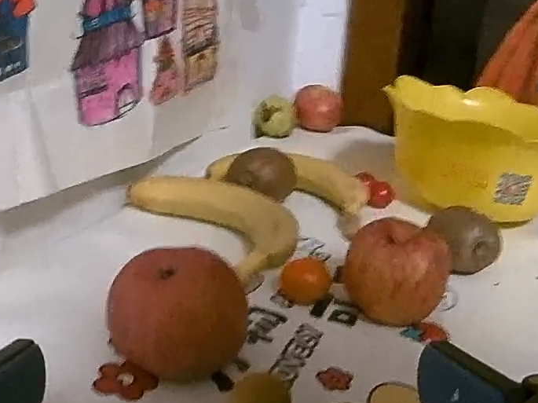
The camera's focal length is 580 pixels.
(1) Determine the physical width of the large red apple near (176, 313).
A. 6.7 centimetres
B. 3.4 centimetres
C. 1.8 centimetres
D. 13.0 centimetres
Solution: A
(2) What depth does the camera see the small brownish-green fruit near (267, 171) at?
A. 30.3 centimetres
B. 48.4 centimetres
C. 18.9 centimetres
Solution: B
